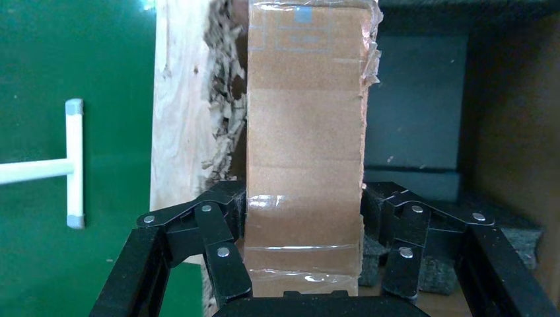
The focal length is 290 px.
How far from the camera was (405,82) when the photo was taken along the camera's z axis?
358 millimetres

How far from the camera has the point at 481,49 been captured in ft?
1.111

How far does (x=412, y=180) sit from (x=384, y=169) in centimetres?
3.6

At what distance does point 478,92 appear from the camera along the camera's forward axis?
348 millimetres

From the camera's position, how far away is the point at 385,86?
362mm

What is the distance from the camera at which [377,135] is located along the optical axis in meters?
0.372

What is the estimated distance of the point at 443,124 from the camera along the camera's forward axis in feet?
1.174

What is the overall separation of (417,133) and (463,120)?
57 mm

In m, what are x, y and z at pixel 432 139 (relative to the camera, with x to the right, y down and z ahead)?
(0.193, -0.029, 0.362)

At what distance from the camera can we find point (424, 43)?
0.348 meters

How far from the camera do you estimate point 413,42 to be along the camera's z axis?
35.0cm

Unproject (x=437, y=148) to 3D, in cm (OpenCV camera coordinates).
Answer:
(19.9, -1.7, 36.3)

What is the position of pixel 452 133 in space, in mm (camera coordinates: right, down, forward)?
(215, -36, 358)

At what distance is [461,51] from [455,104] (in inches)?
2.47

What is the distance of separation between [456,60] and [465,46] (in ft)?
0.058

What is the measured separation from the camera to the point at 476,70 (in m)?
0.345
